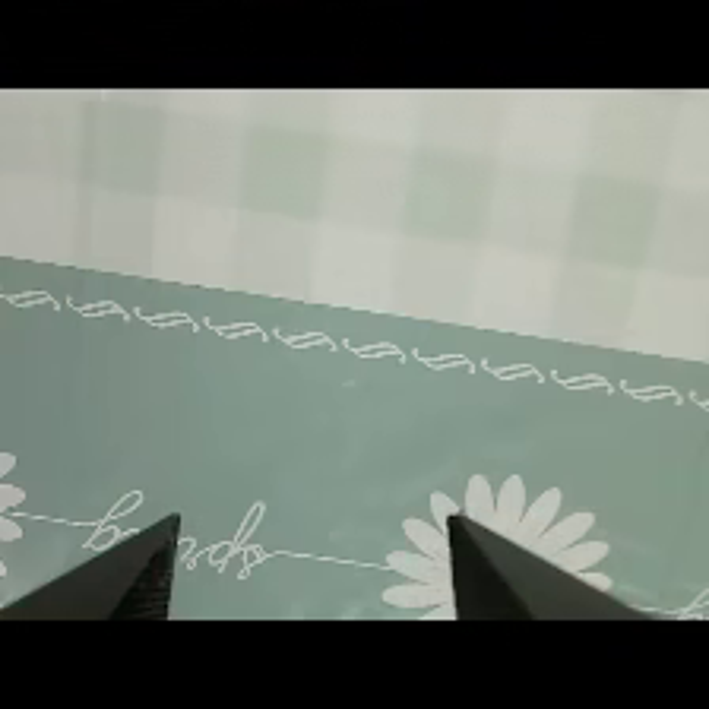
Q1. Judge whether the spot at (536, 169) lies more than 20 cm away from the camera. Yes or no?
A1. Yes

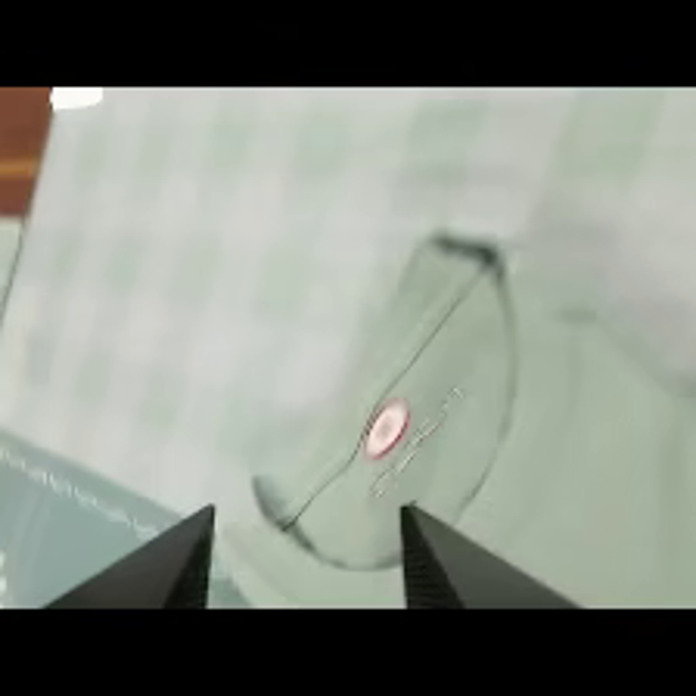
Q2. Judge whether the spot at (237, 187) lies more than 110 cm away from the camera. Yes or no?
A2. No

